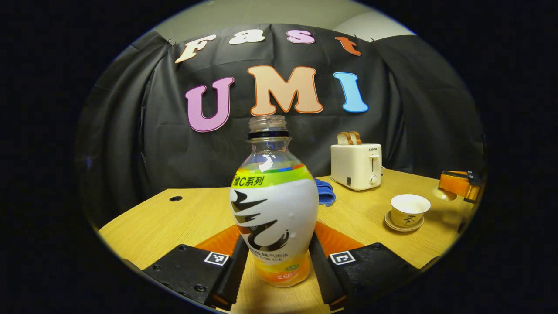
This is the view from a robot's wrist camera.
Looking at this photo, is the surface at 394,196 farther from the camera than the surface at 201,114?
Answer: no
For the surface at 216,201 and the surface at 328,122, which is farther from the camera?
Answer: the surface at 328,122
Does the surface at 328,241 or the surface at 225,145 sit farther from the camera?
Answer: the surface at 225,145
